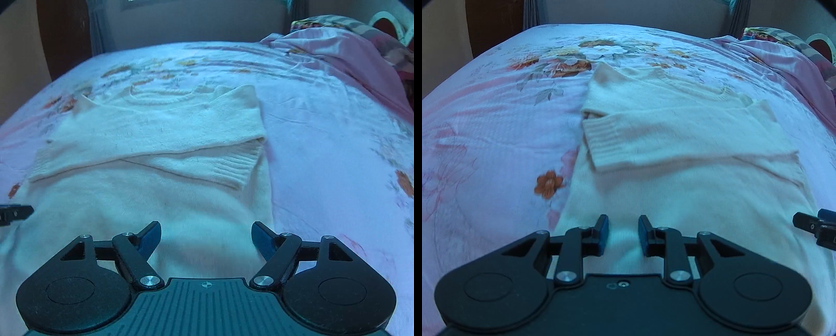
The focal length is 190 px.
> What's farther from the viewpoint: the crumpled pink blanket near <349, 56> or the surface at <343, 144>?
crumpled pink blanket near <349, 56>
> For the surface at <339, 78> and the surface at <170, 143>, how much farther from the camera is the first? Answer in cm. Digits only.
23.5
> From this vantage point, how far off is the surface at <157, 37>? Answer in cm. Digits only.
144.9
